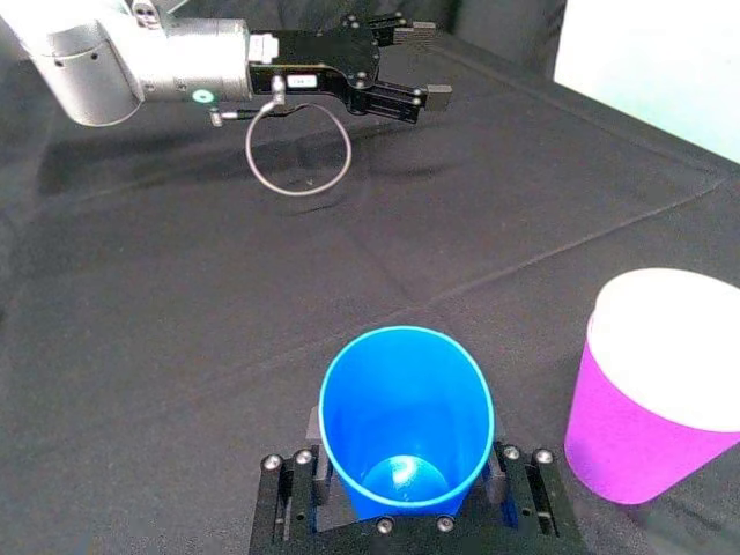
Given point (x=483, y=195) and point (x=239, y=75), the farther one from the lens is point (x=483, y=195).
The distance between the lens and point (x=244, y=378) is 0.263m.
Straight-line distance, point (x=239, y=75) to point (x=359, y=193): 0.133m.
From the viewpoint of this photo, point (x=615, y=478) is 0.187m away.
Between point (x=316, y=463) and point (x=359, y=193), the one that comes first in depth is point (x=316, y=463).
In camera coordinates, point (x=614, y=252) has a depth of 0.329m.
